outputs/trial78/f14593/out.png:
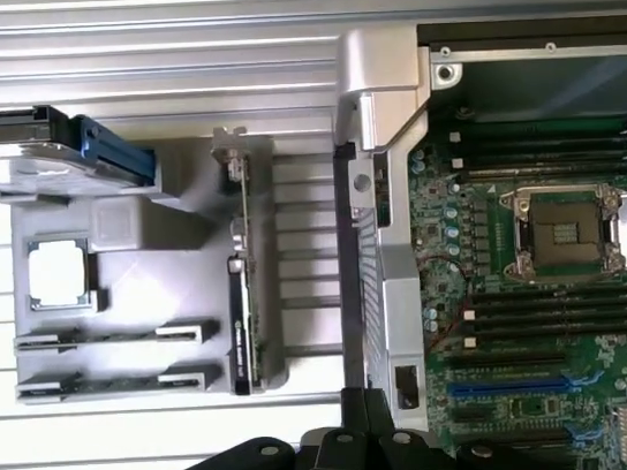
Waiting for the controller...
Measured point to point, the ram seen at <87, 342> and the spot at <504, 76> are 354 millimetres apart.
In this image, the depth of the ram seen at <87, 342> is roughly 364 millimetres.
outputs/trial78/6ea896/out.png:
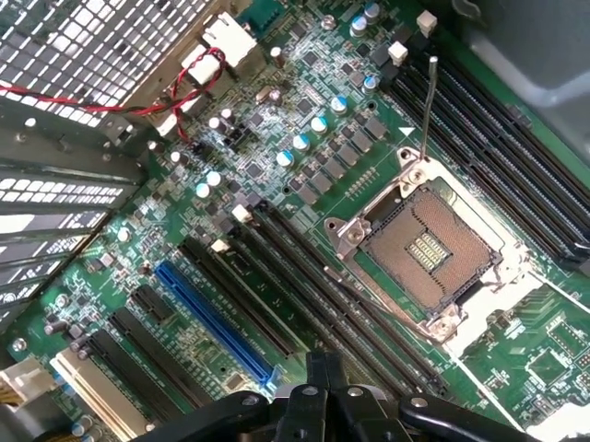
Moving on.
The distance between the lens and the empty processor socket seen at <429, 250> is 202 millimetres.
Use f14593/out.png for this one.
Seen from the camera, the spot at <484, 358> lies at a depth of 351 millimetres.
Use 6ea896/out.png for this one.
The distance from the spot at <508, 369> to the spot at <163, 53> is 247 millimetres.
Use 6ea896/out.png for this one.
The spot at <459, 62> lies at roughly 193 millimetres from the camera.
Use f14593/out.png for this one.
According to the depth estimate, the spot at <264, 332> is 375 millimetres from the camera.
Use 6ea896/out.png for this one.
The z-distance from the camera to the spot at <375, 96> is 201 millimetres.
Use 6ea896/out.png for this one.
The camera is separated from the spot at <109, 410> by 208 millimetres.
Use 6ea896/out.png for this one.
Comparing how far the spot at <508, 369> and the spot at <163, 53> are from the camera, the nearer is the spot at <163, 53>.
